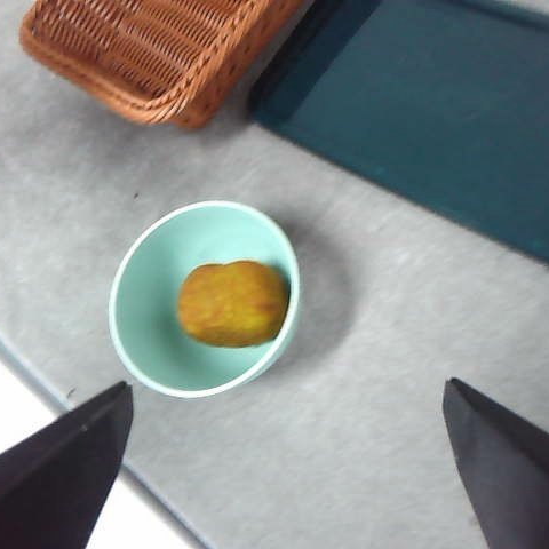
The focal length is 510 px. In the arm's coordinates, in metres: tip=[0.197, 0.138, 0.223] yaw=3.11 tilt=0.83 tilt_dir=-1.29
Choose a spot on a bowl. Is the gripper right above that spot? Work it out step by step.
Bowl: at (201, 233)
Going straight down, the gripper lands at: (394, 456)
Error right in the picture ≈ -0.109 m
Error up in the picture ≈ 0.136 m
Picture right, in the arm's axes = (cos(yaw), sin(yaw)) = (cos(3.11), sin(3.11)) = (-1.000, 0.032)
Picture up, in the arm's axes = (-sin(yaw), cos(yaw)) = (-0.032, -1.000)
Move = error right × picture right + error up × picture up = -0.109 × (-1.000, 0.032) + 0.136 × (-0.032, -1.000) = (0.105, -0.139) m
Target = tip + move = (0.197, 0.138) + (0.105, -0.139) = (0.302, -0.001) m
Distance to move = √(0.105² + (-0.139)²) = 0.174 m
Lined up (within 0.02 m)? 0.174 ≥ 0.02, so no
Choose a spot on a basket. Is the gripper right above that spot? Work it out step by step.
Basket: at (160, 60)
Going straight down, the gripper lands at: (394, 456)
Error right in the picture ≈ -0.169 m
Error up in the picture ≈ 0.316 m
Picture right, in the arm's axes = (cos(yaw), sin(yaw)) = (cos(3.11), sin(3.11)) = (-1.000, 0.032)
Picture up, in the arm's axes = (-sin(yaw), cos(yaw)) = (-0.032, -1.000)
Move = error right × picture right + error up × picture up = -0.169 × (-1.000, 0.032) + 0.316 × (-0.032, -1.000) = (0.159, -0.321) m
Target = tip + move = (0.197, 0.138) + (0.159, -0.321) = (0.356, -0.183) m
Distance to move = √(0.159² + (-0.321)²) = 0.358 m
Lined up (within 0.02 m)? 0.358 ≥ 0.02, so no
